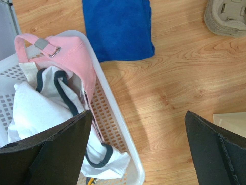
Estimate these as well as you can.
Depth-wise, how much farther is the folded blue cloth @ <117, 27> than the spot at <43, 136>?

~305 millimetres

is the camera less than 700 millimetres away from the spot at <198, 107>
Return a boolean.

true

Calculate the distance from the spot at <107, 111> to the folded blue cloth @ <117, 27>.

~208 millimetres

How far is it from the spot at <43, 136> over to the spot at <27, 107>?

~338 millimetres

